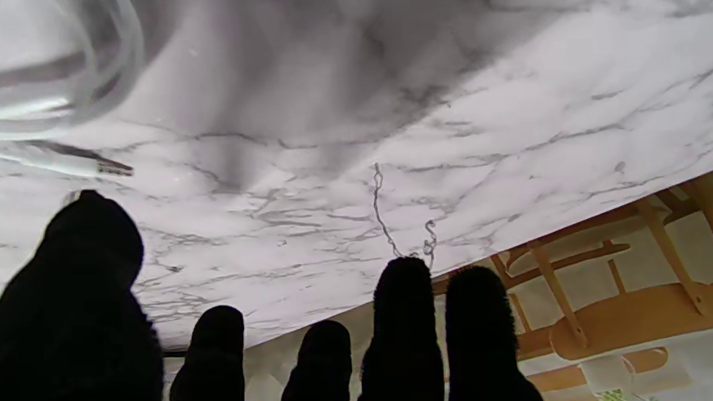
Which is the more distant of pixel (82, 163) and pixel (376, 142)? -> Pixel (376, 142).
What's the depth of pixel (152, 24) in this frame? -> 10.1 centimetres, roughly.
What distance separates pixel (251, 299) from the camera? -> Depth: 35.7 centimetres.
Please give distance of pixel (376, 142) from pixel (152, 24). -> About 10.0 centimetres.
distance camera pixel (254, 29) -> 11.3 centimetres or so.
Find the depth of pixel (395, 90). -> About 15.5 centimetres.
